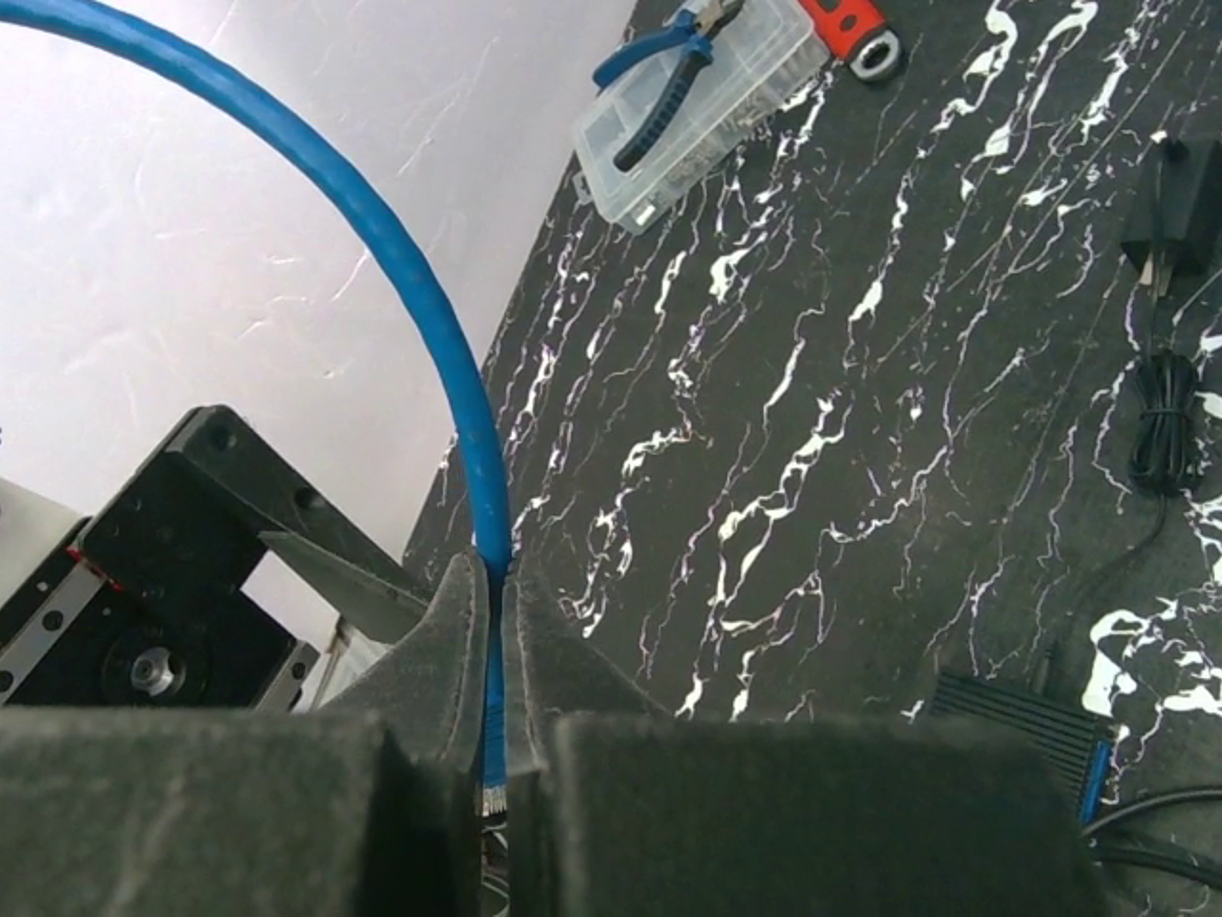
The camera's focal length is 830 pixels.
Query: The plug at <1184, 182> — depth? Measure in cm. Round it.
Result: Approximately 36 centimeters.
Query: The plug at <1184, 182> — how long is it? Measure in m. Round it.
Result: It comes to about 0.07 meters.
